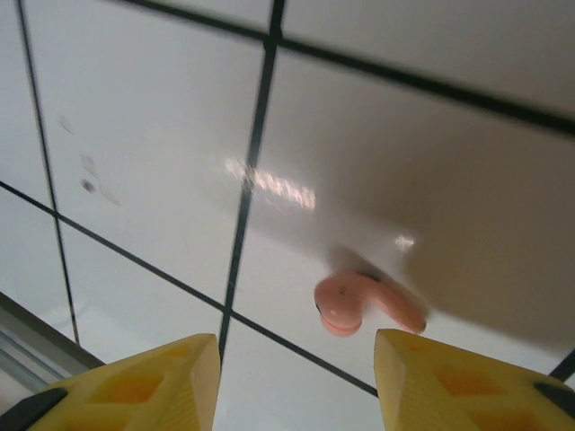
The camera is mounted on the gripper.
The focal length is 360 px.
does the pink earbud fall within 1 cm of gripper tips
no
